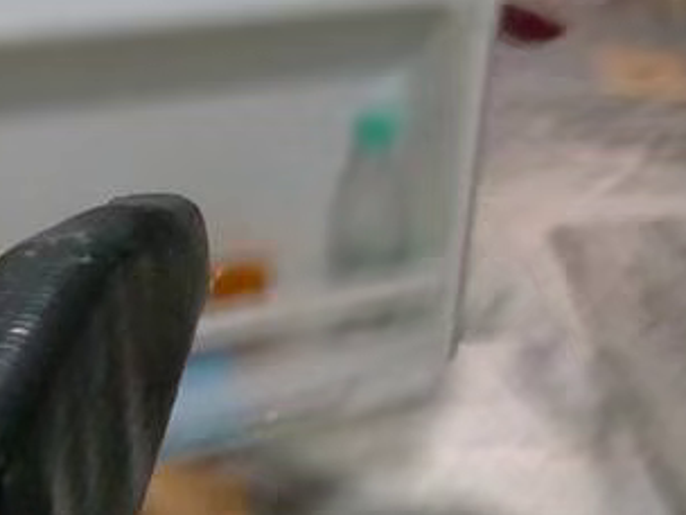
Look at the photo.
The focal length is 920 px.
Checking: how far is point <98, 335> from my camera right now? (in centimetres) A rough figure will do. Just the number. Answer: 7
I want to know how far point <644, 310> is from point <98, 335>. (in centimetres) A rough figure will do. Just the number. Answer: 127
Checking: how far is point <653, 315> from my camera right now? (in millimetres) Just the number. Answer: 1254
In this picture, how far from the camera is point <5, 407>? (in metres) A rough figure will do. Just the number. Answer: 0.06
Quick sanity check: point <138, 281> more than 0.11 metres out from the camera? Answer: no
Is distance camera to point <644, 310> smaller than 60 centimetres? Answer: no
